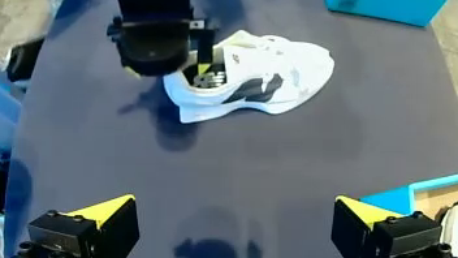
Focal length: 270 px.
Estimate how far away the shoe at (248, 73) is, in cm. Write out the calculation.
Physical size ~ 12.0 cm
Edges: (244, 32), (252, 107)
Size in the image = sqrt((252 - 244)**2 + (107 - 32)**2) = 75 px
Distance from the camera = focal length * physical size / size in the image = 270 * 12.0 / 75 = 43.2 cm
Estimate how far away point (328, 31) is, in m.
0.55
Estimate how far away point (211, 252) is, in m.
0.37
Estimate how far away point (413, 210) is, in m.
0.27
